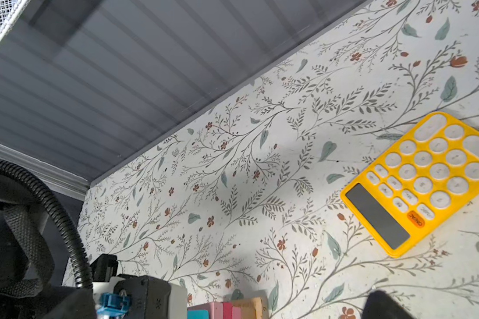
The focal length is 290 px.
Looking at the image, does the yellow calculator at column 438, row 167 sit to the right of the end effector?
yes
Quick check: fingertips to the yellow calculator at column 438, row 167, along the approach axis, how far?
185 millimetres
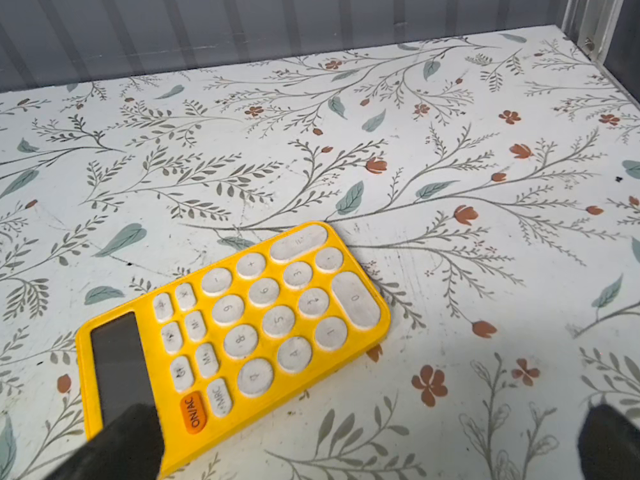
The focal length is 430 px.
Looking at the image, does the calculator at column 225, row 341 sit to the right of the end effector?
no
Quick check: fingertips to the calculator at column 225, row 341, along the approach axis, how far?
93 millimetres
